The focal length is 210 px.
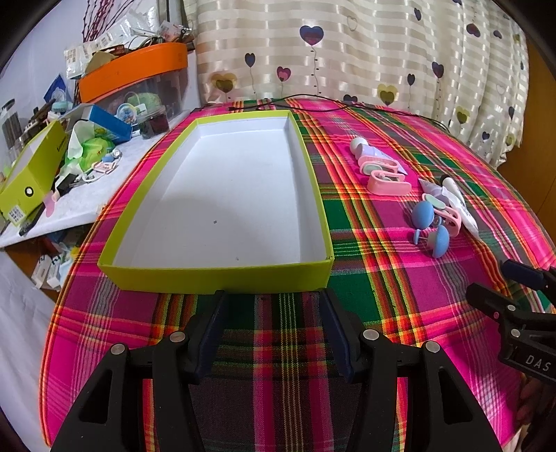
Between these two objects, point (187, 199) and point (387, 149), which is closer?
point (187, 199)

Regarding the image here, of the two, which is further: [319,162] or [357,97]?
[357,97]

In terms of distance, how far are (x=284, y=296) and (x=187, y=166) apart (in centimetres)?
20.5

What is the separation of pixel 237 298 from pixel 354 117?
44.0 centimetres

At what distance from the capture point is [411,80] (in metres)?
0.450

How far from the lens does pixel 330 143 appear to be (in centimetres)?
27.8

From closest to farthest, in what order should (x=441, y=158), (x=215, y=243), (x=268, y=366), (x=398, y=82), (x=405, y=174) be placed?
(x=268, y=366) < (x=215, y=243) < (x=405, y=174) < (x=441, y=158) < (x=398, y=82)

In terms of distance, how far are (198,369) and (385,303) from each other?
0.113 m

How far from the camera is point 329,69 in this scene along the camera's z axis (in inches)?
17.78

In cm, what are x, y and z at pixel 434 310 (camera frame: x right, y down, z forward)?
(10.9, 4.9, 11.2)

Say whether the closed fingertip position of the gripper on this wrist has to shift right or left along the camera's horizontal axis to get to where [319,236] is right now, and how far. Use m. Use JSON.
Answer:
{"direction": "right", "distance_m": 0.026}

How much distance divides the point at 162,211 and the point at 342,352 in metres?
0.189

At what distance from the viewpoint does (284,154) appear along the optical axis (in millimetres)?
246

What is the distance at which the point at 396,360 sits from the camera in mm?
59

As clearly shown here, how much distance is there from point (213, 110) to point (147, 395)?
56.7cm

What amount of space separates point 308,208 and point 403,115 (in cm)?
57.2

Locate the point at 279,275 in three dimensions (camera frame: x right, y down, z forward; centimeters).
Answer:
(0.2, 1.9, 11.2)

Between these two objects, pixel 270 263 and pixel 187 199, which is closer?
pixel 270 263

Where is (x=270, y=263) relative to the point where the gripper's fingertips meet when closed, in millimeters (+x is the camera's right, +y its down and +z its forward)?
(-4, -18, 14)

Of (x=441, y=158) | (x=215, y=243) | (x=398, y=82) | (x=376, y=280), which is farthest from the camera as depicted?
(x=398, y=82)

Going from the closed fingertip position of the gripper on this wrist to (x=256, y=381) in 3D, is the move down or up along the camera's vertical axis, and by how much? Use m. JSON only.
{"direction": "down", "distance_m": 0.040}

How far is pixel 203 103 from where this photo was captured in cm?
50.7

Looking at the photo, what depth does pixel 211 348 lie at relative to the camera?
0.261 ft

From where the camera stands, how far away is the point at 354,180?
0.212 metres

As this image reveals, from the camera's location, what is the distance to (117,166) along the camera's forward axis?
29.2cm

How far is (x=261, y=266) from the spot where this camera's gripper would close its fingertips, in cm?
3.2

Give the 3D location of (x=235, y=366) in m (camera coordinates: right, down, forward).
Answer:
(-0.022, 0.069, 0.100)
